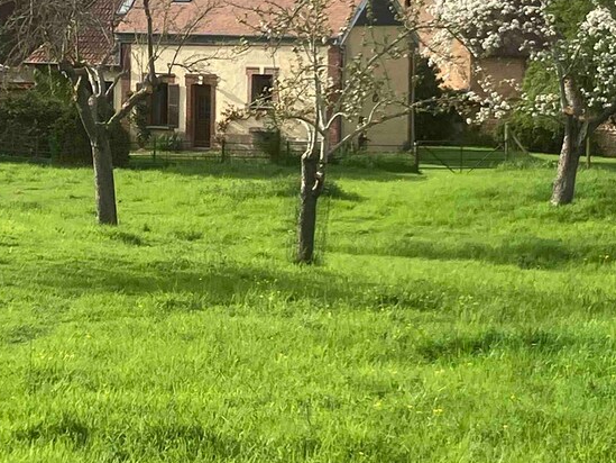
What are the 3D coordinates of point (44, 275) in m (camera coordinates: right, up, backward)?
(-3.11, -0.53, -15.59)

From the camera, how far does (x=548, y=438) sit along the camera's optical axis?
8.87 m

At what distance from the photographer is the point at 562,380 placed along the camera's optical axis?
10.8 m

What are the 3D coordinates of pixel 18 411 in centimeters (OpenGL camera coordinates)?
(-192, -120, -879)

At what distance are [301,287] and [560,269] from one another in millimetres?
5862

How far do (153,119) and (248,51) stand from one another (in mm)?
4816

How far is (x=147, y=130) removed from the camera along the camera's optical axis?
41768mm

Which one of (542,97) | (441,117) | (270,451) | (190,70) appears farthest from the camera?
(441,117)

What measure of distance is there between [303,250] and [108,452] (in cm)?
1109

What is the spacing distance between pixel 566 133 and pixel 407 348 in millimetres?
14797

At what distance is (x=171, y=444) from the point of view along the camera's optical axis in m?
8.21

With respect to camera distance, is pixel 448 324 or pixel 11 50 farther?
pixel 11 50

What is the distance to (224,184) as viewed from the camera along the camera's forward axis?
28014 millimetres

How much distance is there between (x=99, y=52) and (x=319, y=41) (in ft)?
75.4

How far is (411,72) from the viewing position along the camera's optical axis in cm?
4179

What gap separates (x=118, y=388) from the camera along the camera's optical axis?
31.9 feet

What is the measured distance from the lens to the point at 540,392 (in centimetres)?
1038

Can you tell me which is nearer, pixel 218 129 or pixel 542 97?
pixel 542 97

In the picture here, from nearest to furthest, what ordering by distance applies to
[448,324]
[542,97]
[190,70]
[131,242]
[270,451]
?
[270,451] < [448,324] < [131,242] < [542,97] < [190,70]

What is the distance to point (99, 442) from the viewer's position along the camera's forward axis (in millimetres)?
8163

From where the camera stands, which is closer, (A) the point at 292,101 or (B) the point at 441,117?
(A) the point at 292,101

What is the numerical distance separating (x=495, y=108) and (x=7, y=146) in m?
14.4

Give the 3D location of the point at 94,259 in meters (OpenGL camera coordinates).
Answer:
(-2.77, -0.36, -17.19)
